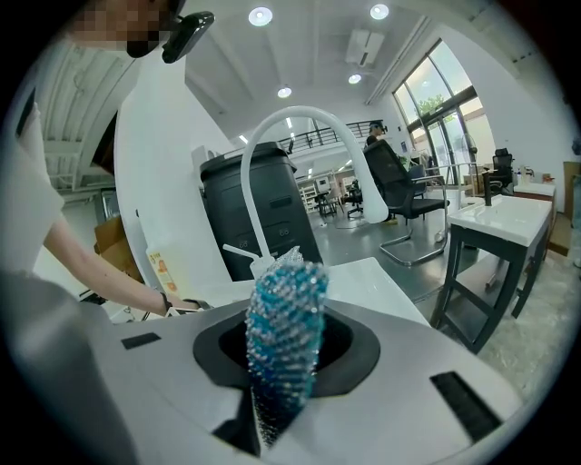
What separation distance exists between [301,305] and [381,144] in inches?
44.89

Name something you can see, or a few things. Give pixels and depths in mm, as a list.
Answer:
- black bin (261, 210): 698 mm
- curved white spout (297, 112): 148 mm

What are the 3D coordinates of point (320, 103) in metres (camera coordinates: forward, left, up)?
(4.019, -1.095, 4.777)

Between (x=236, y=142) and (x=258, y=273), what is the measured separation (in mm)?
6243

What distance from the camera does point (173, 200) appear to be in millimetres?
448

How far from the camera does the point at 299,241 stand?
0.75 meters

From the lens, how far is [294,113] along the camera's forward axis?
0.491 ft

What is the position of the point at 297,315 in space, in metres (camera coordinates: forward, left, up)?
(0.061, -0.003, -0.042)

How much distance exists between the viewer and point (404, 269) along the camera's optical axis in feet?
2.96

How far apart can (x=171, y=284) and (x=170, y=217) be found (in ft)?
0.83

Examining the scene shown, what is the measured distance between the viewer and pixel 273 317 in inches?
2.40

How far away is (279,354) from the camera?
0.177 ft

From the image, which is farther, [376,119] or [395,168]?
[376,119]

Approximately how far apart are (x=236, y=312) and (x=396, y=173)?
117.4cm

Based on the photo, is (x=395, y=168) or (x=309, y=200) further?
(x=309, y=200)

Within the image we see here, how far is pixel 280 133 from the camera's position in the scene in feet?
16.02

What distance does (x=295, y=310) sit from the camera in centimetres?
6.2
